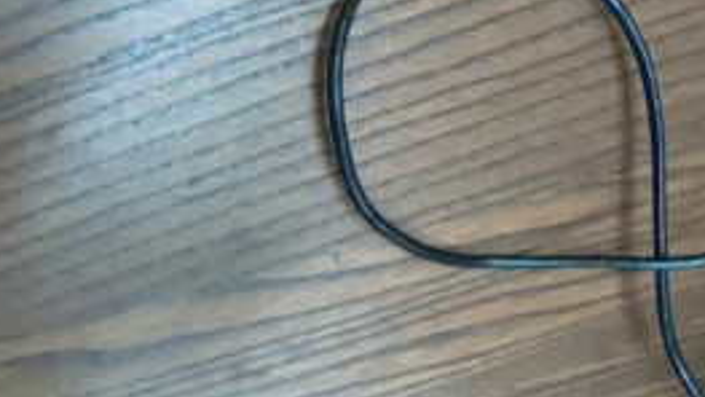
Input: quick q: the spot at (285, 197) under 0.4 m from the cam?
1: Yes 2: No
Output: 1
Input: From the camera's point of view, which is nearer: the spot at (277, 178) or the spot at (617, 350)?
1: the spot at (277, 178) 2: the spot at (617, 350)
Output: 1
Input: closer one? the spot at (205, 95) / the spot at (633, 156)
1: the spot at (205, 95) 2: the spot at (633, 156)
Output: 1
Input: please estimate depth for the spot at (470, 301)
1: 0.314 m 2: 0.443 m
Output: 1
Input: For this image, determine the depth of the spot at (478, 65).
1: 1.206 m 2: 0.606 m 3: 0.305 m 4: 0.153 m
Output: 3
